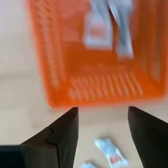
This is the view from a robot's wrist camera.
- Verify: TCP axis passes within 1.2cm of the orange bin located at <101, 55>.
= No
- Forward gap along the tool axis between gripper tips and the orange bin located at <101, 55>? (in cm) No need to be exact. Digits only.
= 8
